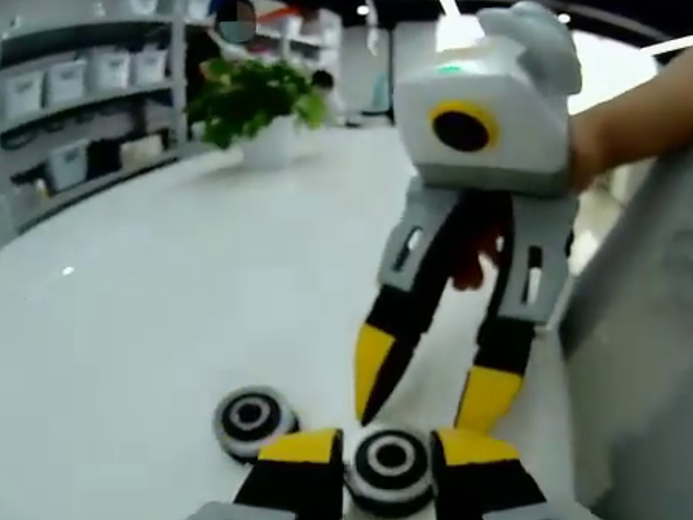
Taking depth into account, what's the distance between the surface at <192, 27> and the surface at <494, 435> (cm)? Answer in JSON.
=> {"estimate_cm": 293.4}
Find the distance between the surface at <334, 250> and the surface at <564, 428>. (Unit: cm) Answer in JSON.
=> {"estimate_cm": 26.7}
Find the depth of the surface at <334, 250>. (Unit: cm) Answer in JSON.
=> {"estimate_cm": 34.3}
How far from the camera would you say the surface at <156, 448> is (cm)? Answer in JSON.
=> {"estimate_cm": 14.0}
